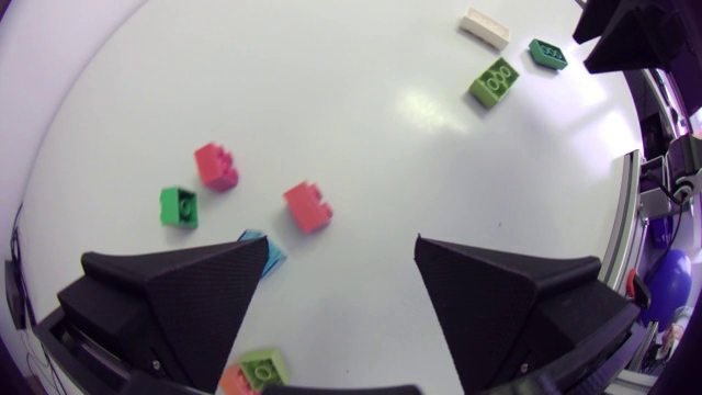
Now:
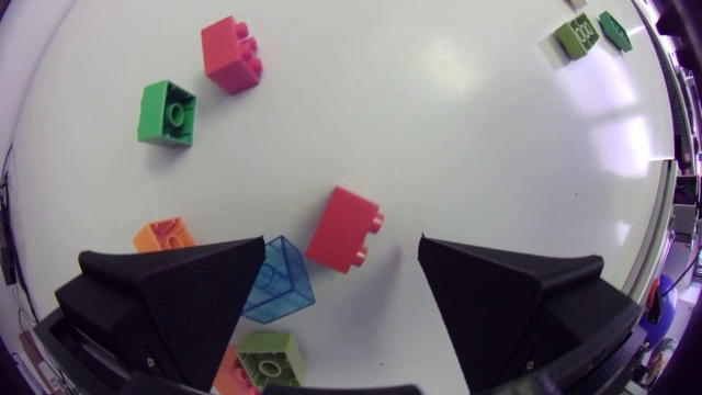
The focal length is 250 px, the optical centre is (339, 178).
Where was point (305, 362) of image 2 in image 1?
[288, 368]
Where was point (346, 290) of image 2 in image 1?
[308, 314]
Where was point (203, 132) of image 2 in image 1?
[205, 217]
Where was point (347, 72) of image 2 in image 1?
[291, 171]
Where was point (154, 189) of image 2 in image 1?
hidden
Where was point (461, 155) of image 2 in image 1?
[375, 215]
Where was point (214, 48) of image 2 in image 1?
[204, 166]
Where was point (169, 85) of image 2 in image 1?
[179, 189]
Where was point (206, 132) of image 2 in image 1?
[207, 217]
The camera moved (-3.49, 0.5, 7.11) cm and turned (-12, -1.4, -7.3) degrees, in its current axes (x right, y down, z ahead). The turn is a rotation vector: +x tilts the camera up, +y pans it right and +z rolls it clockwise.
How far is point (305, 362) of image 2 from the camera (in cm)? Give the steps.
Same point in image 1: (288, 368)
Lens distortion: too large to triangulate
Depth ≈ 12.6 cm
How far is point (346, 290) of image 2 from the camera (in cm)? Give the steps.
Same point in image 1: (308, 314)
Lens distortion: too large to triangulate
Depth ≈ 12.6 cm
